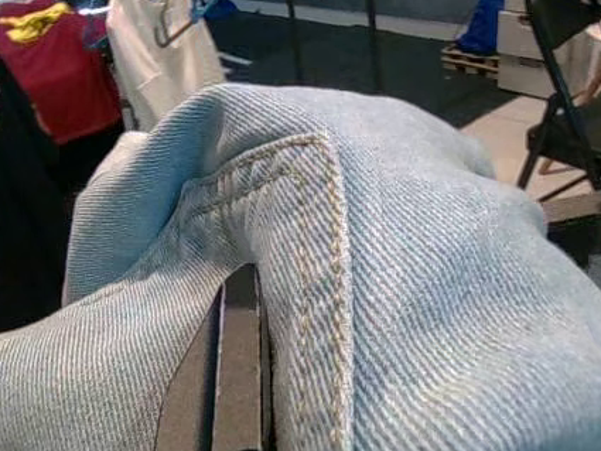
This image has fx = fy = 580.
<question>the surface at [573, 332] or the surface at [294, 120] nearer to camera
Answer in JSON.</question>
<answer>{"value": "surface at [573, 332]"}</answer>
<question>Tell me the distance from the camera to the surface at [473, 273]. In millimeters, please. No need to be exact. Answer in JSON.</question>
<answer>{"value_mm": 82}</answer>
<question>What's the z-distance of the surface at [160, 78] from the camera in millimeters? No need to be exact. Answer in JSON.</question>
<answer>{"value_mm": 825}</answer>
<question>So how far away from us is the surface at [508, 337] in this picture in millimeters? No need to be exact. Answer in JSON.</question>
<answer>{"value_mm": 76}</answer>
<question>Give me the depth of the surface at [591, 393]. In millimeters, please. No need to be exact. Answer in JSON.</question>
<answer>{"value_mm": 75}</answer>
<question>Judge whether the surface at [214, 71] lies more than 700 mm away from the camera. Answer in JSON.</question>
<answer>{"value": true}</answer>
